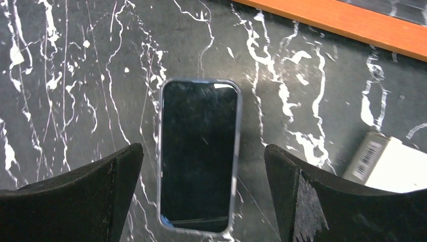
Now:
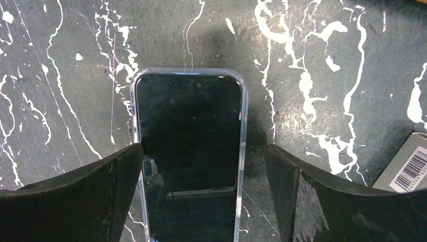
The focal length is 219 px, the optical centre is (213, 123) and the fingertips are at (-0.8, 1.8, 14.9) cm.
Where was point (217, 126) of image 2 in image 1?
[219, 121]
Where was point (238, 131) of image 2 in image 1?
[234, 125]
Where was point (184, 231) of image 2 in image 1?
[188, 210]
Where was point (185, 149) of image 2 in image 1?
[194, 138]
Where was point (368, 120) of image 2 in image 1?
[333, 122]
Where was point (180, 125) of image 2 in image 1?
[192, 119]
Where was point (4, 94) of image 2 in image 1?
[71, 94]
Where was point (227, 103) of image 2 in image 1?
[227, 105]
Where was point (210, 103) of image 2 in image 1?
[215, 103]
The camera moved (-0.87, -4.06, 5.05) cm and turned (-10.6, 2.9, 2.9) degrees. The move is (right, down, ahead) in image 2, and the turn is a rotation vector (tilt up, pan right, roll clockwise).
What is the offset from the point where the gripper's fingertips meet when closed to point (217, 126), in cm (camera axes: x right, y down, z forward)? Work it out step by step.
Match in image 1: (219, 121)
Lens distortion: small
With the camera's turn undone = (219, 121) rotated by (10.6, -2.9, -2.9) degrees = (207, 80)
Parallax in y = 80 - 126 = -46 px
Pixels from centre = 80 - 123 = -43 px
Depth = (focal length * move down - pixels from centre * move ahead) / parallax = (219 * (-4.06) - (-43) * 5.05) / (-46) = (-889.14 - (-217.15)) / (-46) = -671.99 / (-46) = 14.6 cm
Right of the camera = (x - centre x) * depth / focal length = (217 - 213) * 14.6 / 219 = 0.3 cm
Down from the camera = (y - centre y) * depth / focal length = (126 - 123) * 14.6 / 219 = 0.2 cm
Offset = (right, down, depth) - fingertips = (0.3, 0.2, 14.6) - (-0.8, 1.8, 14.9) = (1.1, -1.6, -0.3) cm
Between the fingers? maybe
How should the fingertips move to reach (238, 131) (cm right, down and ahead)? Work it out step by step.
Match in image 1: (234, 125)
Lens distortion: small
With the camera's turn undone = (234, 125) rotated by (10.6, -2.9, -2.9) degrees = (222, 83)
Parallax in y = 83 - 131 = -48 px
Pixels from centre = 83 - 123 = -40 px
Depth = (focal length * move down - pixels from centre * move ahead) / parallax = (219 * (-4.06) - (-40) * 5.05) / (-48) = (-889.14 - (-202)) / (-48) = -687.14 / (-48) = 14.3 cm
Right of the camera = (x - centre x) * depth / focal length = (238 - 213) * 14.3 / 219 = 1.6 cm
Down from the camera = (y - centre y) * depth / focal length = (131 - 123) * 14.3 / 219 = 0.5 cm
Offset = (right, down, depth) - fingertips = (1.6, 0.5, 14.3) - (-0.8, 1.8, 14.9) = (2.4, -1.3, -0.6) cm
Between the fingers? maybe
